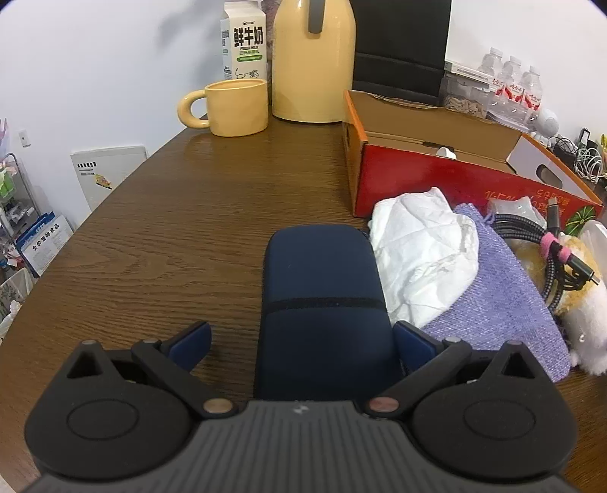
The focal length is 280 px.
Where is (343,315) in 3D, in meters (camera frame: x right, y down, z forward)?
(0.021, 0.031, 0.136)

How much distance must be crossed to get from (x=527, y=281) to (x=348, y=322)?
116 millimetres

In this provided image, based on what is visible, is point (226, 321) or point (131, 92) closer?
point (226, 321)

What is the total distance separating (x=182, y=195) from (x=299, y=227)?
0.500ft

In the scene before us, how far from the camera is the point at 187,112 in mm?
376

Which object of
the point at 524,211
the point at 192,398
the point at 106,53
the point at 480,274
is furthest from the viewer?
the point at 106,53

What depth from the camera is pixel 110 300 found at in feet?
0.566

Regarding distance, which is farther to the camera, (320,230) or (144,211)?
(144,211)

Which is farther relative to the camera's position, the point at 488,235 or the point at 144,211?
the point at 144,211

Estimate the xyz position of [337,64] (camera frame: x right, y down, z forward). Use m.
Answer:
(0.055, -0.294, 0.369)

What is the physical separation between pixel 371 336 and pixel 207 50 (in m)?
0.756

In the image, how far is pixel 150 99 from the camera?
25.92 inches

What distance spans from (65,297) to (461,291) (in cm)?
28.8

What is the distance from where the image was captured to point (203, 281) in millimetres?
191

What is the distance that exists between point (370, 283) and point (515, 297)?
0.093 meters

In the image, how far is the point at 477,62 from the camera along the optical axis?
1.555 ft

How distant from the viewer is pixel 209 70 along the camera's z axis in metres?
0.598

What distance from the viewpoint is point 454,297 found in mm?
150

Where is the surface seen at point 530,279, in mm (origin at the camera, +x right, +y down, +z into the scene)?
(142, 16, 133)

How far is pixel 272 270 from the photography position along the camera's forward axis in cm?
16.0

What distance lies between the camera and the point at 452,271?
15.3 cm

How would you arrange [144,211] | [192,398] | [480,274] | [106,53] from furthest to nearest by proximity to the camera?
1. [106,53]
2. [144,211]
3. [480,274]
4. [192,398]

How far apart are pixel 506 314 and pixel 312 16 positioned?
41.1cm
